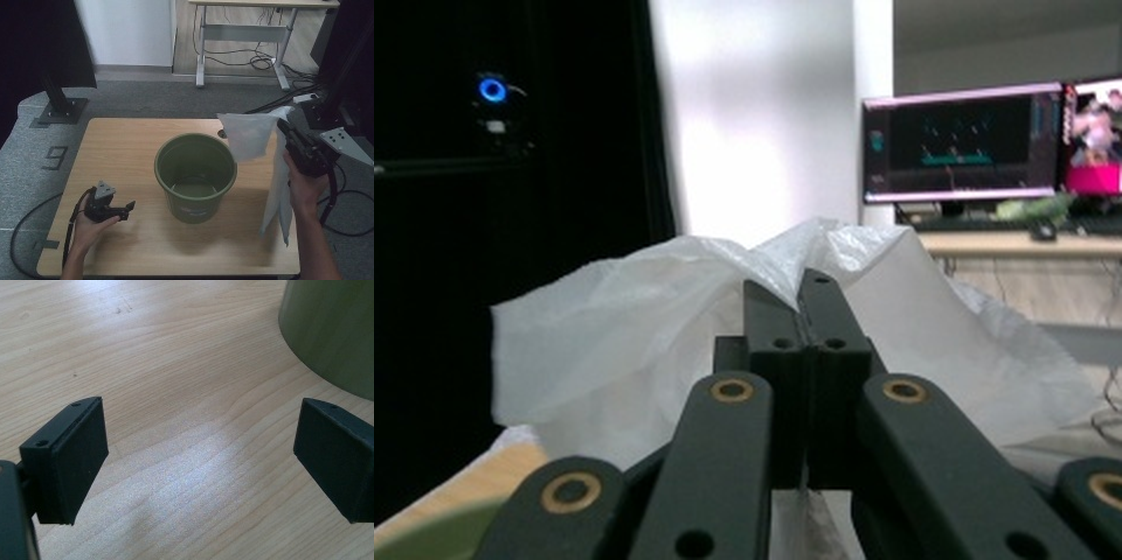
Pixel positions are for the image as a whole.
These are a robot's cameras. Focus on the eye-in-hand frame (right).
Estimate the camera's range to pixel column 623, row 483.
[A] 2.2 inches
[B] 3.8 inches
[A]
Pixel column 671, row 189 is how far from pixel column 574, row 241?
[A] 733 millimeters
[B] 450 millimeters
[B]
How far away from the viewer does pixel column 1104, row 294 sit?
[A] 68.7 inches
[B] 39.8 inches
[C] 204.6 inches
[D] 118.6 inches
[D]
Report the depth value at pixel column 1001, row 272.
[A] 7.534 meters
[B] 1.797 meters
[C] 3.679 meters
[C]
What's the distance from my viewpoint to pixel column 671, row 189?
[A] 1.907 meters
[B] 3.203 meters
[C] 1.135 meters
[A]
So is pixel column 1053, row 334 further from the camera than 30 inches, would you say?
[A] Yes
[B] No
[A]
